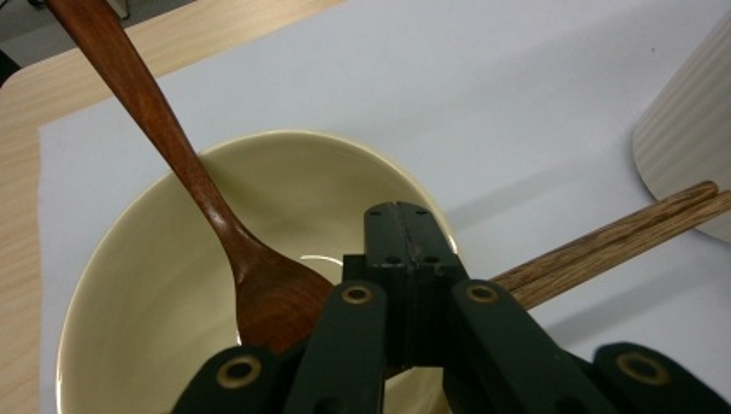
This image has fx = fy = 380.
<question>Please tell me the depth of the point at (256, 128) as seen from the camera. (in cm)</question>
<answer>Approximately 22.1 cm</answer>
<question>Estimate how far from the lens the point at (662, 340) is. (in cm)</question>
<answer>Approximately 15.0 cm</answer>
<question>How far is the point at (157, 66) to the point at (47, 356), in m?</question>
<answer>Approximately 0.208 m</answer>
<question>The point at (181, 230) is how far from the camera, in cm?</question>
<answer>Approximately 14.0 cm</answer>
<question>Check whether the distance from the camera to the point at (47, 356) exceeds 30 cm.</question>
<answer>No</answer>
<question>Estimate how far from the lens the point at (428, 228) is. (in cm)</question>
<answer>Approximately 9.5 cm</answer>
